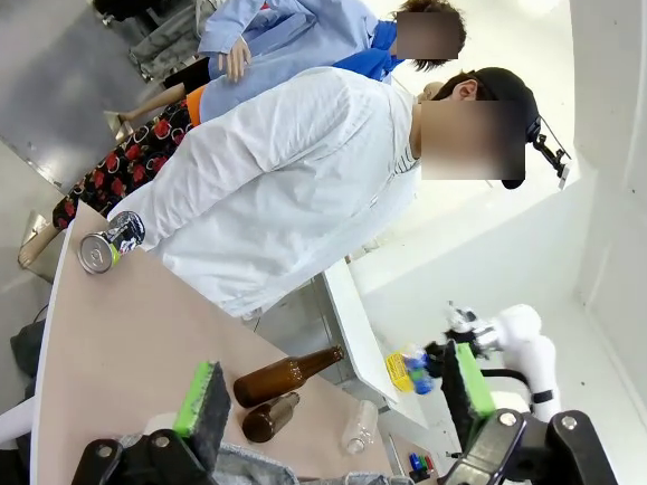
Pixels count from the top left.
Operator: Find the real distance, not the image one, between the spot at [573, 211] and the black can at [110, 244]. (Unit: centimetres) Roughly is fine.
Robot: 292
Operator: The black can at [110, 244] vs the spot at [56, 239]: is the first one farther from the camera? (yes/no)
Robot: no
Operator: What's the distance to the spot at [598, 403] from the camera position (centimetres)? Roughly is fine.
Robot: 290
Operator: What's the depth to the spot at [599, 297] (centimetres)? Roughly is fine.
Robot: 299
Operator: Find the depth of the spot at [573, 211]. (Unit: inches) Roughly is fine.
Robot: 99
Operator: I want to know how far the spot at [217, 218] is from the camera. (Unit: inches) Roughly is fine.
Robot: 28
